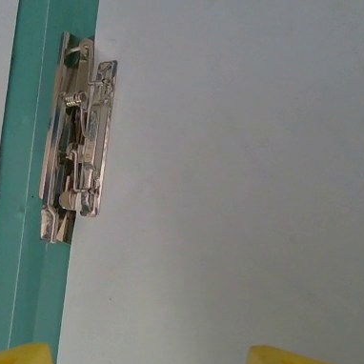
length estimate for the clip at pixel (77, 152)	0.096 m.
